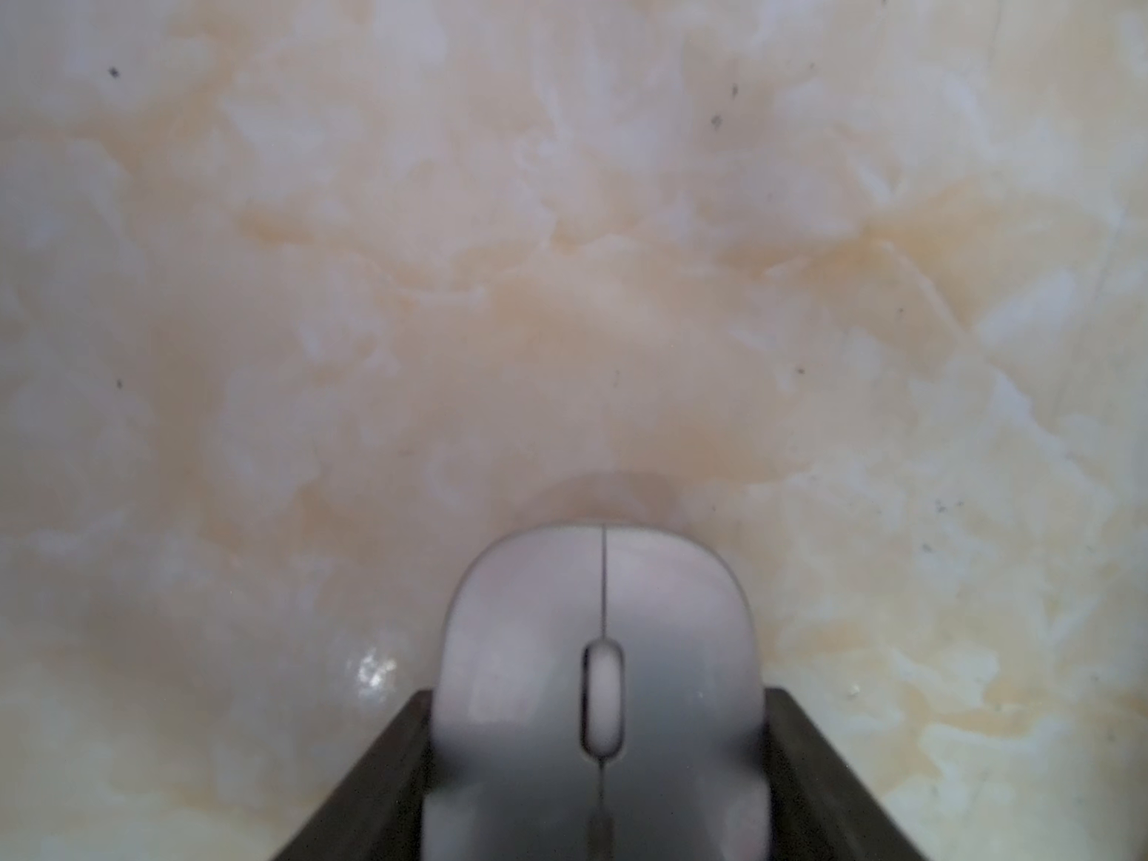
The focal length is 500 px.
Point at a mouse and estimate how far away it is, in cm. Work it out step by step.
Pixel: (598, 779)
Endpoints: (431, 706), (764, 706)
Span in pixels = 764 - 431 = 333 px
Actual span ≈ 5.4 cm
Depth = focal length × actual span / span in pixels = 500 × 5.4 / 333 = 8.1 cm
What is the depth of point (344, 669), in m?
0.10
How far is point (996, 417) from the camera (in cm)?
10.8
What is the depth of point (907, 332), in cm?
10.8
